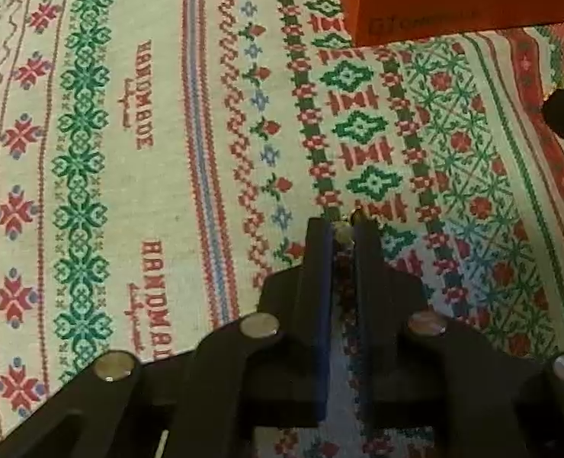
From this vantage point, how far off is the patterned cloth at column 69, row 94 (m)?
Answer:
0.147 metres.
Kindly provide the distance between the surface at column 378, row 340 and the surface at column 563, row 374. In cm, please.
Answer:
3.3 centimetres.
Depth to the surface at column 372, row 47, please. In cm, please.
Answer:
14.2 centimetres.
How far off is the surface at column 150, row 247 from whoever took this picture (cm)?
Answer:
13.2 centimetres.
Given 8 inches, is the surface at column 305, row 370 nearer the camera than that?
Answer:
Yes.
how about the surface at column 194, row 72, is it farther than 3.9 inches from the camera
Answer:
Yes.
